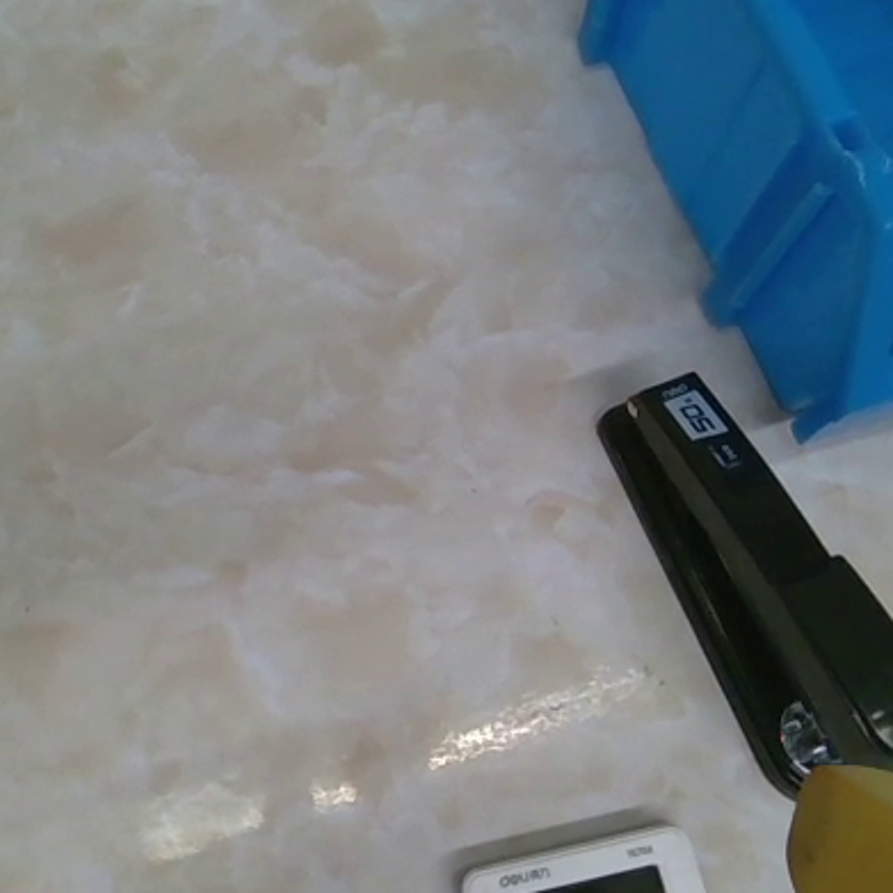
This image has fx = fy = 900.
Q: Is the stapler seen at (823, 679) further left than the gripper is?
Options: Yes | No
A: No
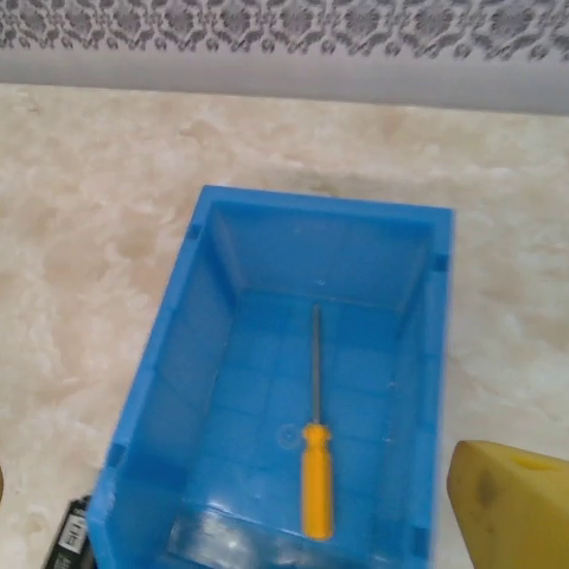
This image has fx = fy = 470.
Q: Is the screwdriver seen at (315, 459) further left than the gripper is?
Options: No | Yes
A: No
